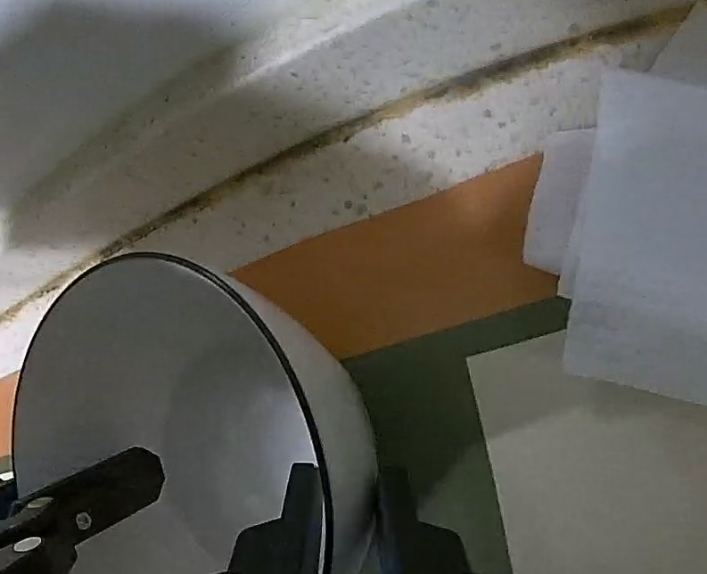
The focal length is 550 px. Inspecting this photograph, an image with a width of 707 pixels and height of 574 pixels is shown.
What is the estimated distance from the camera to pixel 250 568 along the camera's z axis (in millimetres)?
82

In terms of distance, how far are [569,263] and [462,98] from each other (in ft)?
0.195

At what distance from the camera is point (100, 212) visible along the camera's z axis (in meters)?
0.180

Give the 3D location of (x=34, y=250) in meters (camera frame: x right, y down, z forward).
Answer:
(-0.125, -0.017, 0.192)

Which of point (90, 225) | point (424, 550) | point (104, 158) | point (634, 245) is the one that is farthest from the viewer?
point (90, 225)

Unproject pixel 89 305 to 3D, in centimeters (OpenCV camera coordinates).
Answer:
(-7.2, 0.4, 14.1)

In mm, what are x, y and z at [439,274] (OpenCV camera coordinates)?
(23, -3, 146)

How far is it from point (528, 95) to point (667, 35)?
46mm

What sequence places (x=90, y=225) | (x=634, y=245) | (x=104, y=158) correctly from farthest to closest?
(x=90, y=225) > (x=104, y=158) > (x=634, y=245)

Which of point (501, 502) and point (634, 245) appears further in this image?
point (501, 502)

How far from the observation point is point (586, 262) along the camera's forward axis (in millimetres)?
116

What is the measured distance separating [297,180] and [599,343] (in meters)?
0.102

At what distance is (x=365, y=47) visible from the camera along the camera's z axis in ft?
0.437

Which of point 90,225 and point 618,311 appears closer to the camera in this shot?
point 618,311

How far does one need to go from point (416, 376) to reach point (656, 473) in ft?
0.224

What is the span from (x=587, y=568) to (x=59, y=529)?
136 millimetres

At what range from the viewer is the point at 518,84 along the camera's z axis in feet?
0.468

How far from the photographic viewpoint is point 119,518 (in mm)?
140

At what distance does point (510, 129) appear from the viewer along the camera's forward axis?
0.467 ft

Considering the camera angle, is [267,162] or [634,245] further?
[267,162]

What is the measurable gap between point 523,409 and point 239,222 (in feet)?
0.348

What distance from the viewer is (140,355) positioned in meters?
0.157

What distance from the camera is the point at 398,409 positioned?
14.7 centimetres
